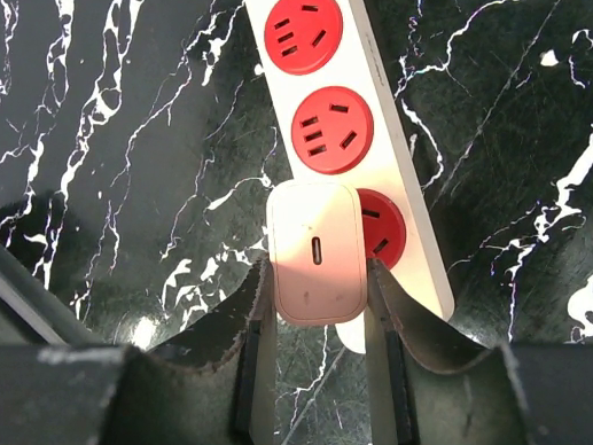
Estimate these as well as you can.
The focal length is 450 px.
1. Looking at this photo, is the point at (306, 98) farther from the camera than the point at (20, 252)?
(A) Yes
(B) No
B
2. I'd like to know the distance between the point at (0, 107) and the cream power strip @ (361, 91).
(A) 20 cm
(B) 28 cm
B
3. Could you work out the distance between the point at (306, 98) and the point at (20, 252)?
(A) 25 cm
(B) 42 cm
A
